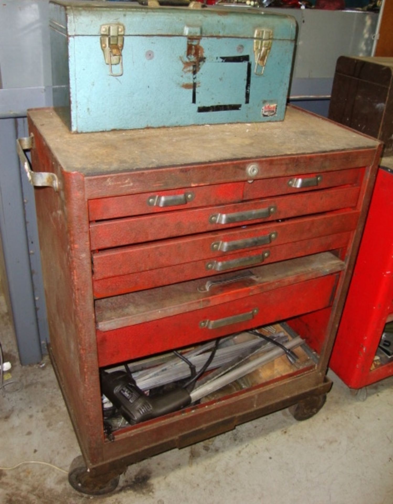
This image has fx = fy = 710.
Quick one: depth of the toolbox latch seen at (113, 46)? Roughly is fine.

It's 1.4 m away.

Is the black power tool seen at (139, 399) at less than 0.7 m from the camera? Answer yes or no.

no

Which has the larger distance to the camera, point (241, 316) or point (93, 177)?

Point (241, 316) is the farther one.

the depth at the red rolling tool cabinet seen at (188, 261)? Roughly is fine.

It's 1.4 m away.

